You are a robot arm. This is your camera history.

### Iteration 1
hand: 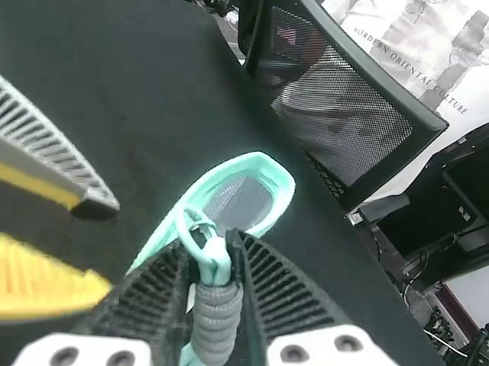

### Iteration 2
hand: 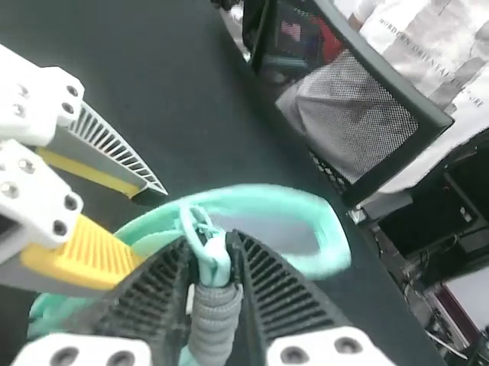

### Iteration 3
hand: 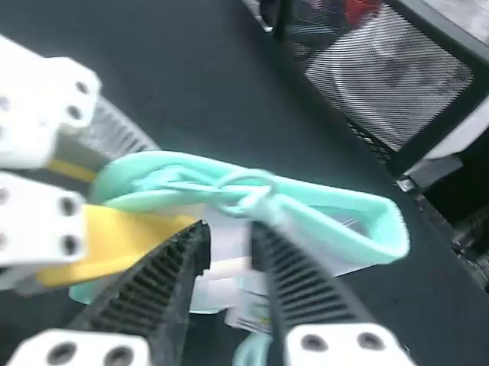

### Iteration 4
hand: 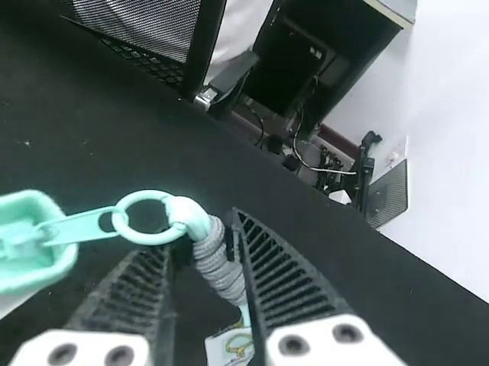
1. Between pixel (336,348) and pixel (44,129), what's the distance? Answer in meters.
About 0.35 meters
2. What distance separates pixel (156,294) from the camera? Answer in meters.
About 0.09 meters
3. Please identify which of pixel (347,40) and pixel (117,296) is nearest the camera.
Pixel (117,296)
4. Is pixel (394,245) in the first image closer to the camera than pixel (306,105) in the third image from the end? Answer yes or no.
No
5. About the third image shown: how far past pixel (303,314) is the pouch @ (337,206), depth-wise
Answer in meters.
About 0.08 meters
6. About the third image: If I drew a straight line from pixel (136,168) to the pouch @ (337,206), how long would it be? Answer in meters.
About 0.09 meters
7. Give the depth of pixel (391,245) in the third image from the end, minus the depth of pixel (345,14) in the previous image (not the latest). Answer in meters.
0.94 meters
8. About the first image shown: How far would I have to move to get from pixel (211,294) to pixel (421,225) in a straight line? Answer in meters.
About 1.50 meters
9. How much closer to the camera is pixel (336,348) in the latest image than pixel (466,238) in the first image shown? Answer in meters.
1.29 meters
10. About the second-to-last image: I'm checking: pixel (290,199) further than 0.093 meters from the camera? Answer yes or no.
Yes
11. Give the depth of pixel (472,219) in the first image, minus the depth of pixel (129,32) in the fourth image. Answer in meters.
0.74 meters
